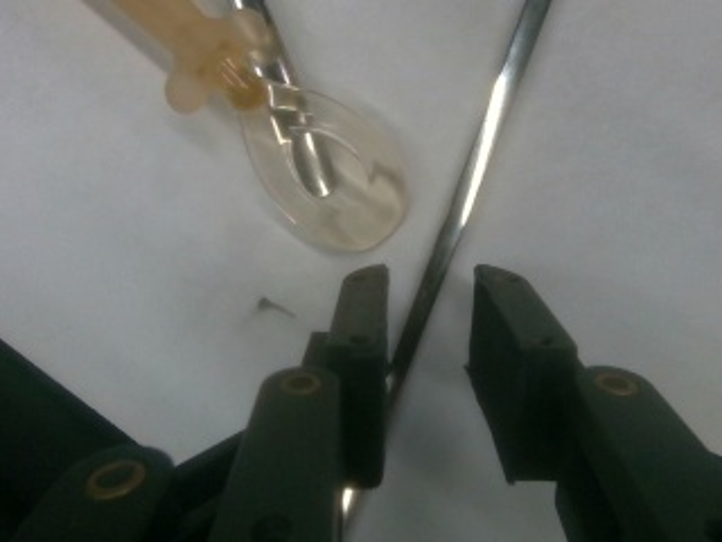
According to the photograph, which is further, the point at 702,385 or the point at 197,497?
the point at 702,385

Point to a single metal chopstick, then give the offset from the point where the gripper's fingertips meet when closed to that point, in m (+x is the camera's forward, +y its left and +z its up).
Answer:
[474,159], offset (0.004, -0.012, 0.033)

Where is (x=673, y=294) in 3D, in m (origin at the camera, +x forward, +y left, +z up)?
(0.110, -0.073, -0.006)

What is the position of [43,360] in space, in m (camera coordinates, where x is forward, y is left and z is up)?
(0.123, 0.077, -0.022)

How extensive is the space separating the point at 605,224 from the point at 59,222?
132 mm

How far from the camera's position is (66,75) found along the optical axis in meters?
0.125

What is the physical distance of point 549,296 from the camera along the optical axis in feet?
0.371

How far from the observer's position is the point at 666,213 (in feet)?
0.364

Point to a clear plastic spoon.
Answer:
(341, 190)

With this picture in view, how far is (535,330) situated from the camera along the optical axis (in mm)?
72

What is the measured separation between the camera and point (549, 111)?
114 mm

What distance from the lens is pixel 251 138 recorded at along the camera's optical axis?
11.1 centimetres

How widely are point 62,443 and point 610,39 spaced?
0.164m

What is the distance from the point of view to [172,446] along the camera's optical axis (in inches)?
4.72

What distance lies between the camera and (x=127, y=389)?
121mm

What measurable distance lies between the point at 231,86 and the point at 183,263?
43 mm

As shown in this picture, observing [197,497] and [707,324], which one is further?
[707,324]

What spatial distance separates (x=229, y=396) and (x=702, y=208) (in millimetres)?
121

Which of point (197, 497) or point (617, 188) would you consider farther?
point (617, 188)
